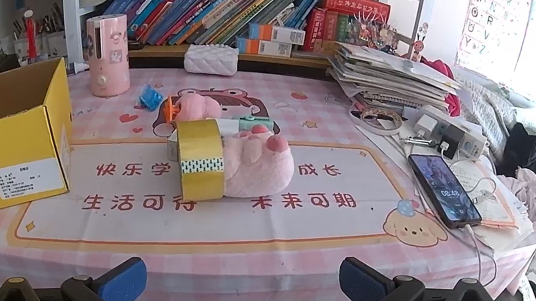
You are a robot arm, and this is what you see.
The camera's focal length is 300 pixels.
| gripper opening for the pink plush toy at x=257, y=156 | 7.3cm |
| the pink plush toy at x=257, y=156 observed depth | 30.7cm |
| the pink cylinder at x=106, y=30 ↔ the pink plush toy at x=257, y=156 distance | 40.6cm |
